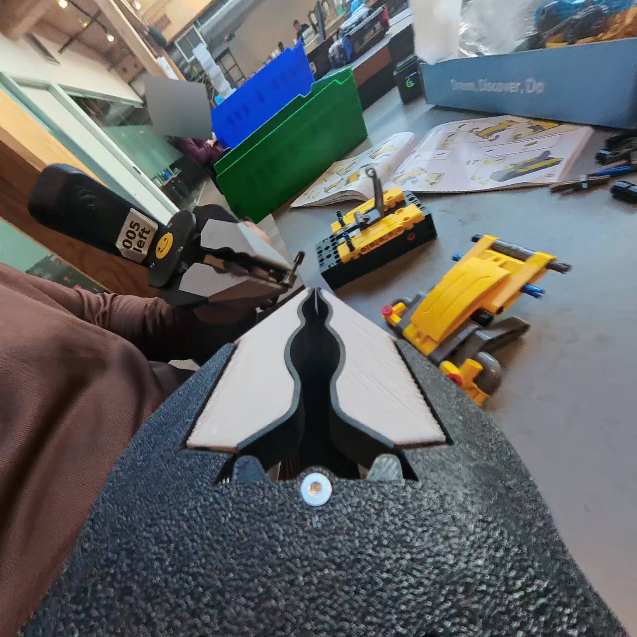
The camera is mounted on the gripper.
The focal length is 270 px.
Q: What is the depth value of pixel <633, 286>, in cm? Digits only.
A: 13.4
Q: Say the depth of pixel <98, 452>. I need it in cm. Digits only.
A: 19.1
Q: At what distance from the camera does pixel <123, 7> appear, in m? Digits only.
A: 4.136
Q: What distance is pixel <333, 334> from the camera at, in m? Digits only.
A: 0.100
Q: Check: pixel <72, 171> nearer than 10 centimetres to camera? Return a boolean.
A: False
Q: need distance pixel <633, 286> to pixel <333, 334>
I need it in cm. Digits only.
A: 15.8
